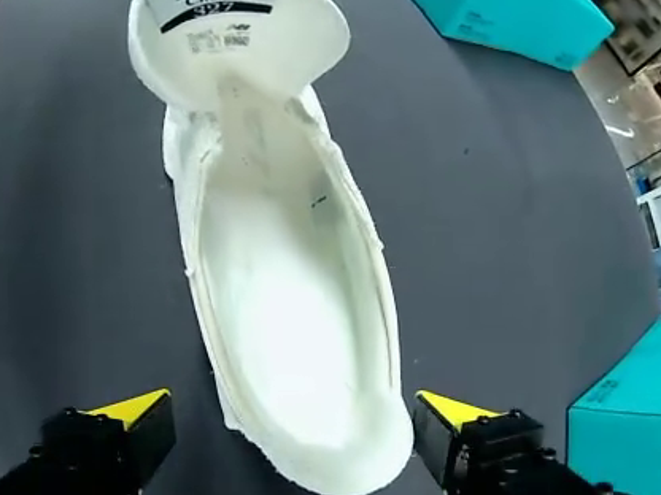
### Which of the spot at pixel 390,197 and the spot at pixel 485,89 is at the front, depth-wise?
The spot at pixel 390,197

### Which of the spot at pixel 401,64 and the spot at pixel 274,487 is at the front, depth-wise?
The spot at pixel 274,487

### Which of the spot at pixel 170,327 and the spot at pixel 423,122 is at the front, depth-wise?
The spot at pixel 170,327

